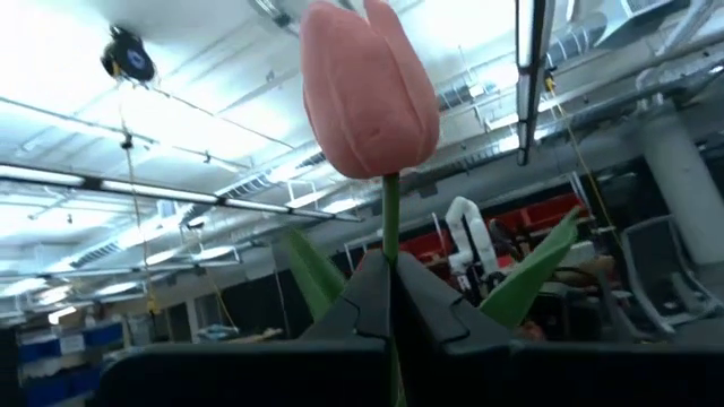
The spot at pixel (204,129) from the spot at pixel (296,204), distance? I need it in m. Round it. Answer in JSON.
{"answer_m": 1.6}
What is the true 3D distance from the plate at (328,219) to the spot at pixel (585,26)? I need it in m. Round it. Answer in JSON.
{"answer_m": null}
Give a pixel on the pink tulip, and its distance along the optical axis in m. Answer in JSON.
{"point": [368, 91], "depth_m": 0.1}
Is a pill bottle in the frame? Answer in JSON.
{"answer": false}
